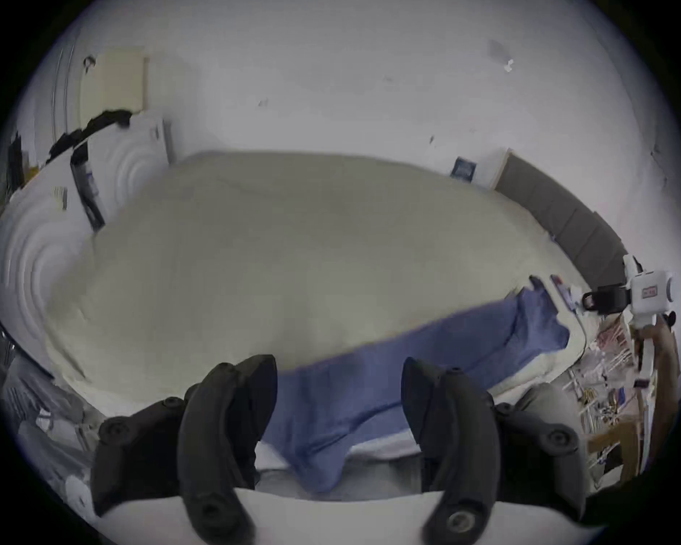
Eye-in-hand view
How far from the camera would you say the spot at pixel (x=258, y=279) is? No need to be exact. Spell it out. Thirty-four centimetres
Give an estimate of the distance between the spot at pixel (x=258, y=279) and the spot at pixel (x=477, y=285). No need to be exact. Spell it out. Forty-seven centimetres
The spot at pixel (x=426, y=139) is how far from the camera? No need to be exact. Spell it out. One hundred centimetres
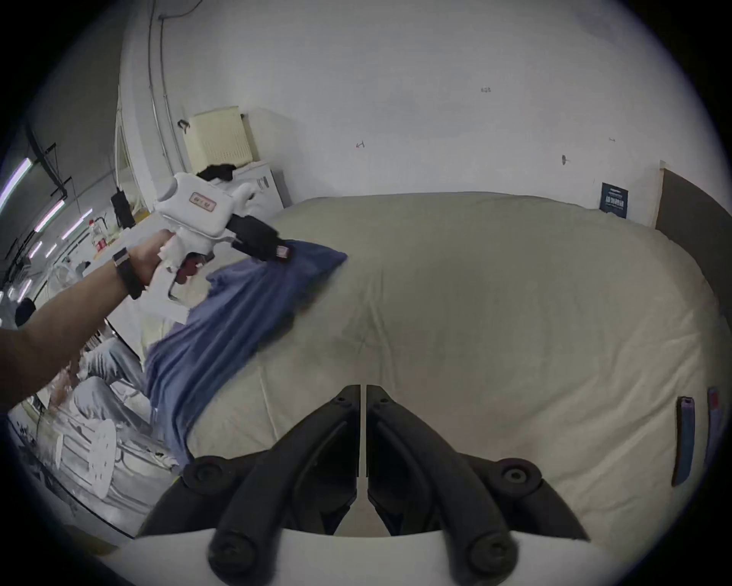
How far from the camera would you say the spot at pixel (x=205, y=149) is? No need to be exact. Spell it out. Eighty-seven centimetres
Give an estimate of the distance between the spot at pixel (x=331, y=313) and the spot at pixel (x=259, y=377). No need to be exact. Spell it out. Sixteen centimetres
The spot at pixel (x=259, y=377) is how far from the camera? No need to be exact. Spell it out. Twenty-nine centimetres
